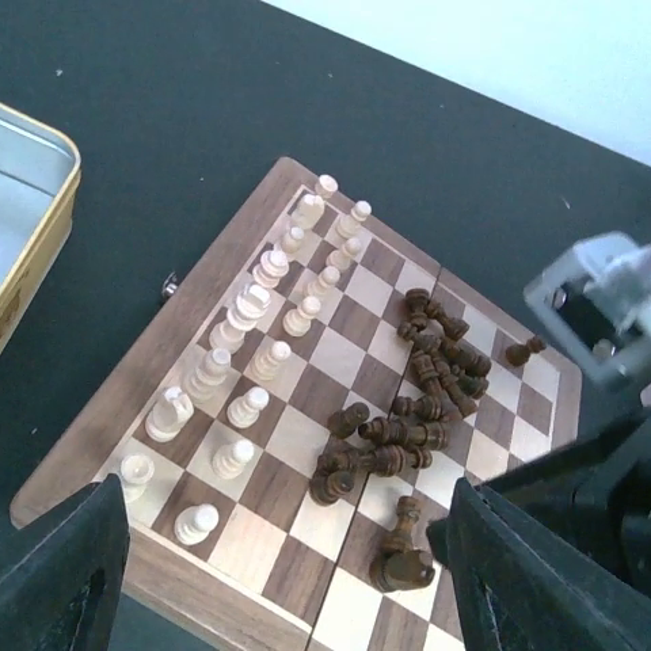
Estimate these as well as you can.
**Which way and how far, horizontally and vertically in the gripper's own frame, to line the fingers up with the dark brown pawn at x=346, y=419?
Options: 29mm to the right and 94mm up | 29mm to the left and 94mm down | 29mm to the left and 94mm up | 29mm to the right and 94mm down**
29mm to the right and 94mm down

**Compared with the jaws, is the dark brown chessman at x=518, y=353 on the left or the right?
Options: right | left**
right

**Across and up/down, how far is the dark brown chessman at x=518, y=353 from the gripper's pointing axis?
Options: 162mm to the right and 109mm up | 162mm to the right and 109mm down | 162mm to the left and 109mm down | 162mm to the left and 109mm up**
162mm to the right and 109mm down

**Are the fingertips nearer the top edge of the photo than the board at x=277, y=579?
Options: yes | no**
yes

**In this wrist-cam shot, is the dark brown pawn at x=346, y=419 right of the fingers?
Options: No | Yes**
Yes

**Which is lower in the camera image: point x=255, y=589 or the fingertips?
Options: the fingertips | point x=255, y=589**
point x=255, y=589

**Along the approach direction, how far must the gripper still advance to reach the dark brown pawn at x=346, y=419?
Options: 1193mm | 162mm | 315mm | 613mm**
162mm

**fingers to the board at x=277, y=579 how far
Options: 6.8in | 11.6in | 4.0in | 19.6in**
6.8in

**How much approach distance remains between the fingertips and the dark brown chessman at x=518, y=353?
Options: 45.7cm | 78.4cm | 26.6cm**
26.6cm

